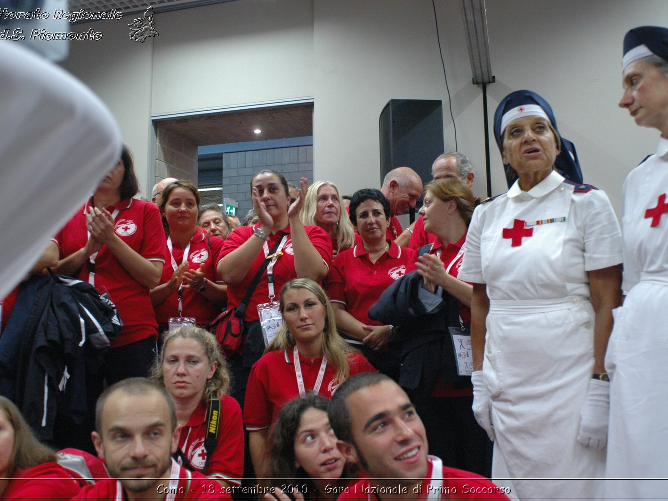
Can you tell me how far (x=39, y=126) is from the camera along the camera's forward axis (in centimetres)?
41

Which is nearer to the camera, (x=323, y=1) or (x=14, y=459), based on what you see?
(x=14, y=459)

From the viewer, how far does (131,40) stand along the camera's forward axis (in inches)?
267

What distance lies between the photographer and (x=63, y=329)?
2.54 metres

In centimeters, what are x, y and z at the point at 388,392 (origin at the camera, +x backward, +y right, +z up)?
(-170, 15, -39)

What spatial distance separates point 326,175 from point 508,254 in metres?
4.23

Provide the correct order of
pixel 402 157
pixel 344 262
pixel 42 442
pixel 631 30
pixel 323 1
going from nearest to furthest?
pixel 631 30, pixel 42 442, pixel 344 262, pixel 402 157, pixel 323 1

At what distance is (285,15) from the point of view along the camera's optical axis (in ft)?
21.2

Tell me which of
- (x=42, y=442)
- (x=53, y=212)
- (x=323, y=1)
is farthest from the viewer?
(x=323, y=1)

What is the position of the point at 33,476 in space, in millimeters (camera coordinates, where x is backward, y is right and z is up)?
(-2026, -991, -744)

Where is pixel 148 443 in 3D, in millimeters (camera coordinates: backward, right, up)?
(-1852, -559, -581)

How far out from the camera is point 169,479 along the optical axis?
186 centimetres

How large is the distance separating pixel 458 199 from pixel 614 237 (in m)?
1.04

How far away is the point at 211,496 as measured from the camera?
1.86 meters

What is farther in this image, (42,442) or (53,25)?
(42,442)

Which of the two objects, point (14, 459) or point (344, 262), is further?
point (344, 262)

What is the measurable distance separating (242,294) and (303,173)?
579 centimetres

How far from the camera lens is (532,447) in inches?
72.0

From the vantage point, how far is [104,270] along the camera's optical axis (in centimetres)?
288

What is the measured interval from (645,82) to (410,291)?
1.23 meters

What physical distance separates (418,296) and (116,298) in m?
1.39

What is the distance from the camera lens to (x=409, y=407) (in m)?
1.68

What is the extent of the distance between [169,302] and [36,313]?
0.77 meters
